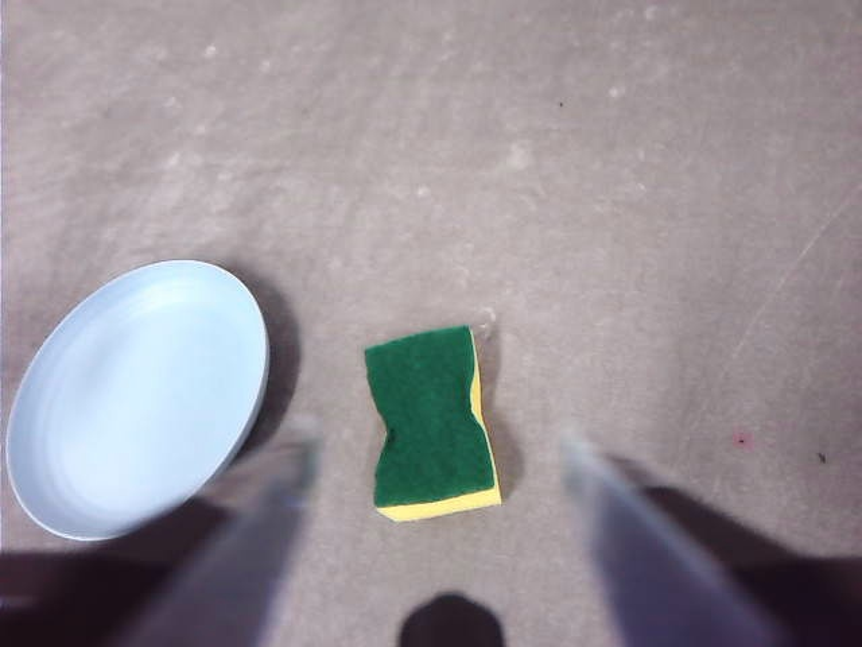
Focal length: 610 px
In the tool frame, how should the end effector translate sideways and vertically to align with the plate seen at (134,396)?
22.2 centimeters to the left, 13.8 centimeters down
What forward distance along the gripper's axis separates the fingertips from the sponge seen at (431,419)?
about 18.5 centimeters
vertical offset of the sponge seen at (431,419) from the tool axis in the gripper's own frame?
10.4 centimeters down
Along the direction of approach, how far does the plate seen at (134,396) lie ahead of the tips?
about 27.7 centimeters
